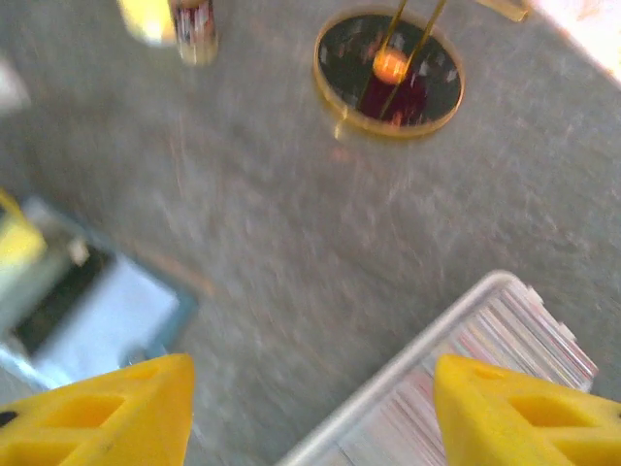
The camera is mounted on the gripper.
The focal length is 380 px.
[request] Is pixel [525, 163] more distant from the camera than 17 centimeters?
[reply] yep
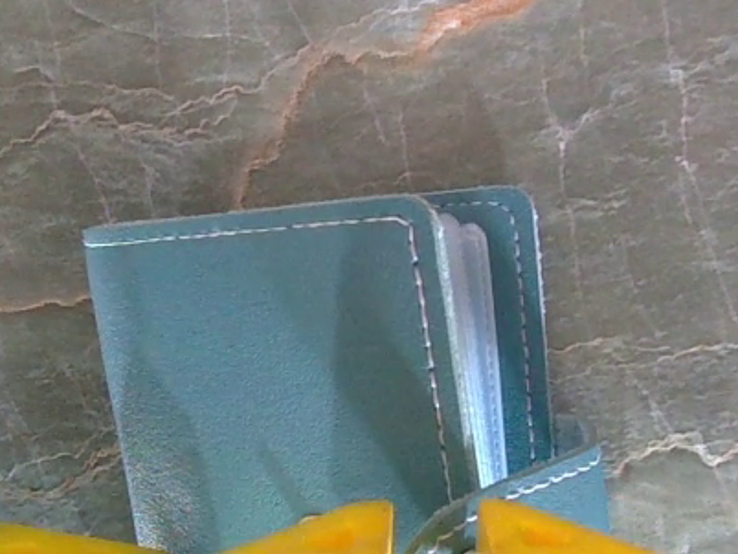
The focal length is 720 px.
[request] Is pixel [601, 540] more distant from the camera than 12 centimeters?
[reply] nope
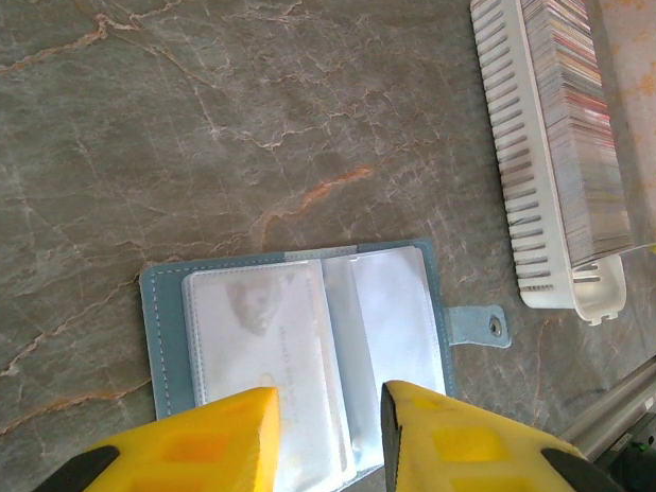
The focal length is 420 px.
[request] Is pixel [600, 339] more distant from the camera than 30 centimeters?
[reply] yep
